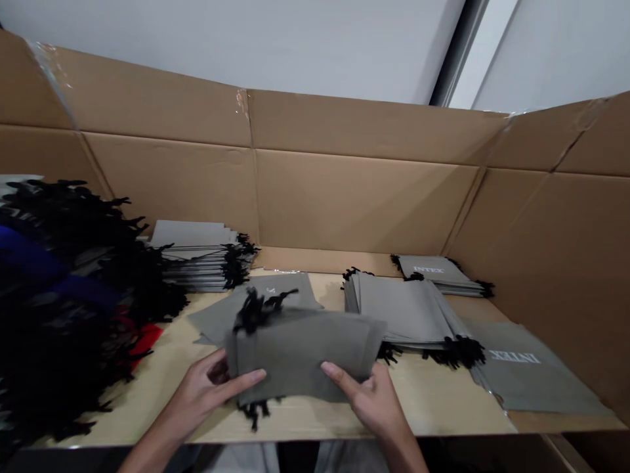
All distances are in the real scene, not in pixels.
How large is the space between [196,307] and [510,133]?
0.990 metres

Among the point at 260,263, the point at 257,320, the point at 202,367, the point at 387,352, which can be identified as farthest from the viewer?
the point at 260,263

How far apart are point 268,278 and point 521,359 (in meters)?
0.607

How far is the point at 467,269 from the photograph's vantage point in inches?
25.11

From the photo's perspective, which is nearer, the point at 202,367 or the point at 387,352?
the point at 202,367

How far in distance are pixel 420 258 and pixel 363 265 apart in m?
0.212

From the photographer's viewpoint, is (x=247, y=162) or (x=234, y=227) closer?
(x=247, y=162)

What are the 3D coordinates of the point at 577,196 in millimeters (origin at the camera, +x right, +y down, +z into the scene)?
(543, -111, 379)

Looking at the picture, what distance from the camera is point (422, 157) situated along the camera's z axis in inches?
23.61

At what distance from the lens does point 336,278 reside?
628 mm

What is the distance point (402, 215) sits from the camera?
2.334 ft

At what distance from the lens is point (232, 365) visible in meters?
0.278

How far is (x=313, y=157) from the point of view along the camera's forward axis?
0.640 m

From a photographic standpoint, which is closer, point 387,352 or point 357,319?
point 357,319

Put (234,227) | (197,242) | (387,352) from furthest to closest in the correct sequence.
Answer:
1. (234,227)
2. (197,242)
3. (387,352)

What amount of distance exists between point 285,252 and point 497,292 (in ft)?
2.169

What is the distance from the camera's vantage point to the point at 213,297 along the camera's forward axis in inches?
20.75

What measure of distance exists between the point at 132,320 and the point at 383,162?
2.502 ft

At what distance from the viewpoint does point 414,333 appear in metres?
0.351

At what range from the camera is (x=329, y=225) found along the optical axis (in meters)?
0.745

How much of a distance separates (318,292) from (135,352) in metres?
0.368

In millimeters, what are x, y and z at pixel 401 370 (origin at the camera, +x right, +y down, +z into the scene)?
(156, 321, 364)

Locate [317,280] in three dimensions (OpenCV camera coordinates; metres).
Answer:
(0.009, 0.174, 0.616)
